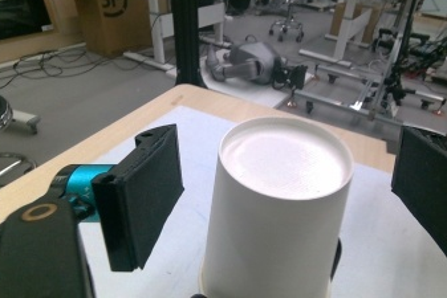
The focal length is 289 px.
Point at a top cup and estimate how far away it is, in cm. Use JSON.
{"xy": [281, 199], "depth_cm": 10.0}
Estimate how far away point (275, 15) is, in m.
3.854
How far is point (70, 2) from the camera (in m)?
2.226
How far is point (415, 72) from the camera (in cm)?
257.5
